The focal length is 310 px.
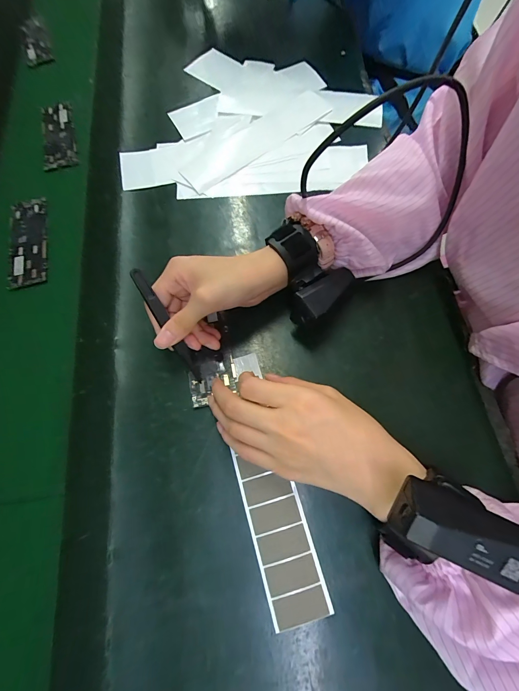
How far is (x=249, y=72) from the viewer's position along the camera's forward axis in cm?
43.3

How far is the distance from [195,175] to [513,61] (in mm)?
301

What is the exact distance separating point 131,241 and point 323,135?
0.28 metres

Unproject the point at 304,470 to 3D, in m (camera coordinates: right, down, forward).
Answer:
(0.033, 0.092, 0.225)

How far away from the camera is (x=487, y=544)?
0.16 m

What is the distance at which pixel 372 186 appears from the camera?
279 millimetres

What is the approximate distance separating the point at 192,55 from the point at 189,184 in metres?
0.24

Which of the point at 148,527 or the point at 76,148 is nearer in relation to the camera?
the point at 148,527

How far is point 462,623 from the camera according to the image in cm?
18.2

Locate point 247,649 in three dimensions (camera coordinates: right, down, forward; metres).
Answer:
(-0.009, 0.227, 0.228)

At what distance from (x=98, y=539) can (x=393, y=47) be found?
0.81 m

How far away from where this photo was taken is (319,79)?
42.4 centimetres

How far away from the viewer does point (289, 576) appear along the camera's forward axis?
242mm

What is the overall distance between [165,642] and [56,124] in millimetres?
596

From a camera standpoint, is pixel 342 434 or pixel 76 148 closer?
pixel 342 434

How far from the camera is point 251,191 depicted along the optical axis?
373 millimetres

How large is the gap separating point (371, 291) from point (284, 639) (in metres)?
0.31

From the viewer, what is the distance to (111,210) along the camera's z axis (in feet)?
1.18

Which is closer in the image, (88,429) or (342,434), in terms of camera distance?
(342,434)

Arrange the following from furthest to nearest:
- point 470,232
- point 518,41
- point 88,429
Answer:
point 88,429
point 470,232
point 518,41

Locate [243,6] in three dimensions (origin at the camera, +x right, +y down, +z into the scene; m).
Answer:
(-0.024, -0.506, 0.457)

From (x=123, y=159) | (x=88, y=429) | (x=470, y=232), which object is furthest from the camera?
(x=123, y=159)

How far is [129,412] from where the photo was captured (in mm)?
288
